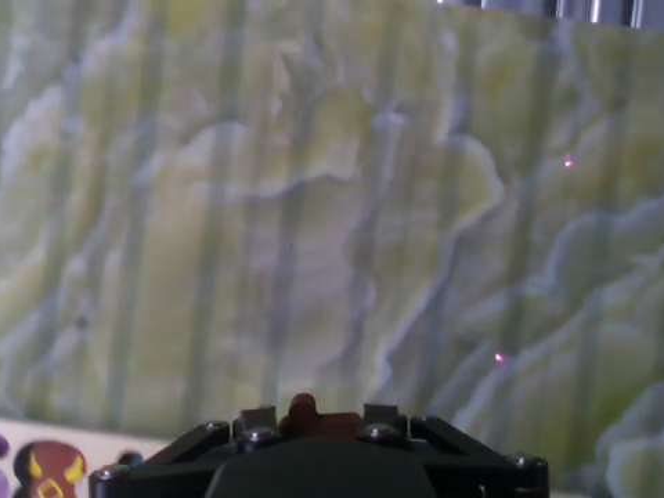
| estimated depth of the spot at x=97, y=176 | 32.5 centimetres. |
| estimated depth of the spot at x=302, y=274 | 32.6 centimetres. |
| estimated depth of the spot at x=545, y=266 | 32.4 centimetres. |
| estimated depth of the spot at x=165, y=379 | 32.8 centimetres. |
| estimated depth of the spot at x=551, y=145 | 32.2 centimetres. |
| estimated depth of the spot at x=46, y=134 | 32.5 centimetres. |
